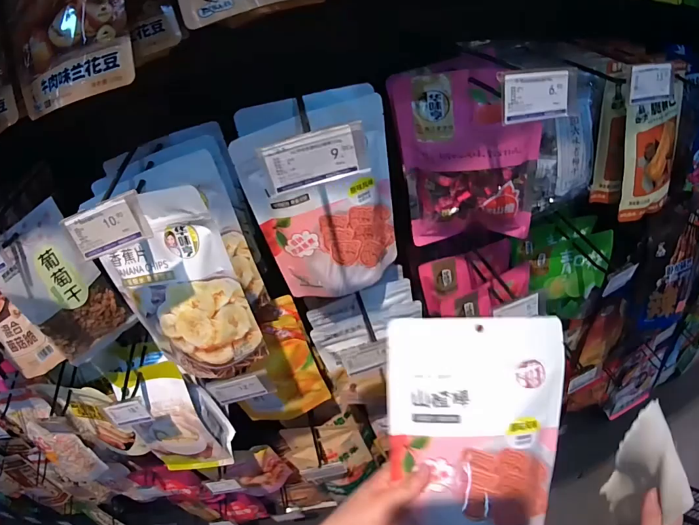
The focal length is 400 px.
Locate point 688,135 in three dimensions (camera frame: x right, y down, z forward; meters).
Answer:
(0.663, -0.244, 0.552)

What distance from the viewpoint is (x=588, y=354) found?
980mm

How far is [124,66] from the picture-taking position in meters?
0.260

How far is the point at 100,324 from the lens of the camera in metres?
0.444

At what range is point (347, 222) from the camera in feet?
1.518

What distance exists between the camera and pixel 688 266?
0.605m

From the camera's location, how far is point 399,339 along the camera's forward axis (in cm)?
36.3

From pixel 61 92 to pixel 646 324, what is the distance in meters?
1.018

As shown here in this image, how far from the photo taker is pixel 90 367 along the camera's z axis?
63.5cm

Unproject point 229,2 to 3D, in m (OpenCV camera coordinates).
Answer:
(-0.099, -0.201, 0.259)

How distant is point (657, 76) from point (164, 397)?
762 millimetres

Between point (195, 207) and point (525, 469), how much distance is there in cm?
38.3

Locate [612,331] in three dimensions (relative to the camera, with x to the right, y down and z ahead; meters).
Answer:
(0.740, 0.207, 0.956)

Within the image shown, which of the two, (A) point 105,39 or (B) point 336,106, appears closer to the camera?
(A) point 105,39

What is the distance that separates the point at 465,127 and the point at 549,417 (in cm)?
31.8

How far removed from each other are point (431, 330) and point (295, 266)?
0.669 feet

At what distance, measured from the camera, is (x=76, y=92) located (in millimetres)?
254

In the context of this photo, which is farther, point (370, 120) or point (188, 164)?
point (370, 120)

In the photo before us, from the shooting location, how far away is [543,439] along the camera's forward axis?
1.060 ft

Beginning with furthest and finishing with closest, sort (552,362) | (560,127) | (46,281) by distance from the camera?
(560,127), (46,281), (552,362)

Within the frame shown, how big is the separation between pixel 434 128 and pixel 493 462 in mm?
350

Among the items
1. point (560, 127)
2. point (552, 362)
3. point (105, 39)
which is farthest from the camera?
point (560, 127)

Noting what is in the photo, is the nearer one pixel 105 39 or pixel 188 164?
pixel 105 39
